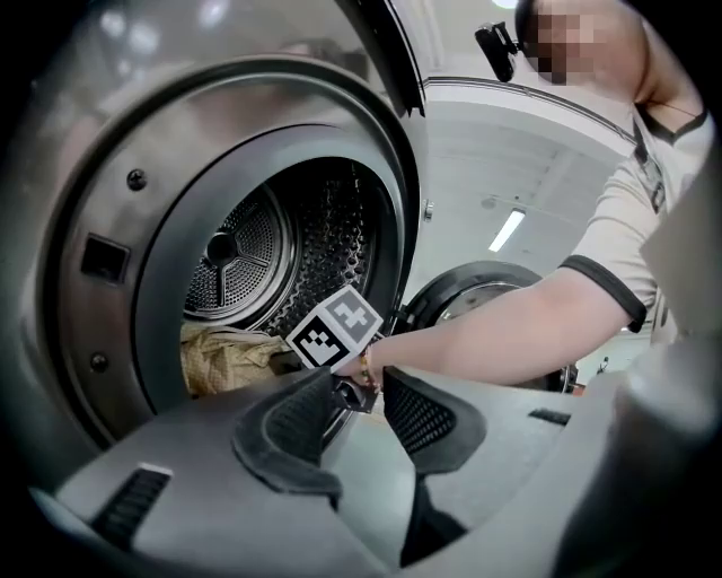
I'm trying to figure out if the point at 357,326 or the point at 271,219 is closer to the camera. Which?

The point at 357,326

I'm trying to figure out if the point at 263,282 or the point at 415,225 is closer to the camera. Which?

The point at 415,225

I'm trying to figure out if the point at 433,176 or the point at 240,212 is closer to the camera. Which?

The point at 240,212

